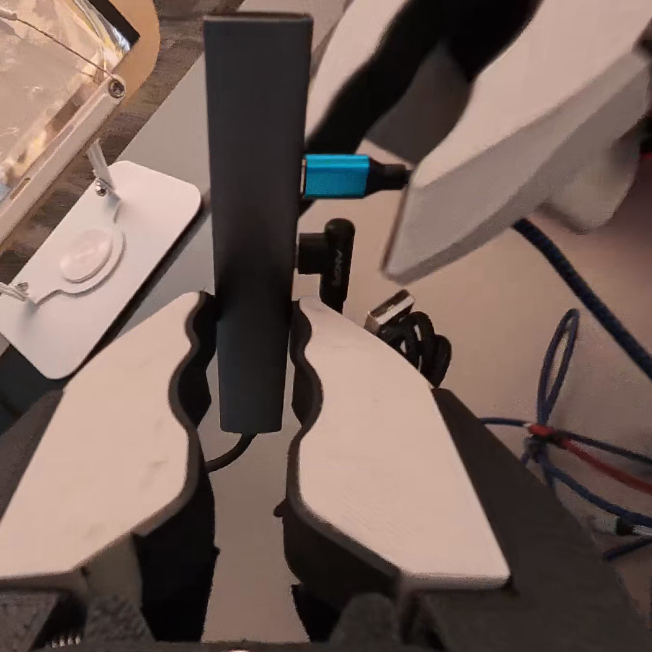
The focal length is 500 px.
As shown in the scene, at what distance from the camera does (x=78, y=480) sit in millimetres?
71

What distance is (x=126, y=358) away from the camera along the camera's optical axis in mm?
98

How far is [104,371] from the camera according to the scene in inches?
3.68

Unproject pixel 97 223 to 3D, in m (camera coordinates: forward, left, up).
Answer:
(0.489, 0.236, 0.105)

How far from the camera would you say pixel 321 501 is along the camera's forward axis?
0.238ft

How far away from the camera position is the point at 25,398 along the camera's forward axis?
16.55 inches

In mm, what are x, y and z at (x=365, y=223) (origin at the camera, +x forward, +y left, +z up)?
(394, -28, 78)

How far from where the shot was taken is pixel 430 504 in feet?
0.245

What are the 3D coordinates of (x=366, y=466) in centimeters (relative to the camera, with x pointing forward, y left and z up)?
(8.0, -0.6, -2.2)

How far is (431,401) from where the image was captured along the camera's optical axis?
9.4 cm

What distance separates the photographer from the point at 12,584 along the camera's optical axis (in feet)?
0.188

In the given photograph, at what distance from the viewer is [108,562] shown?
0.061 meters
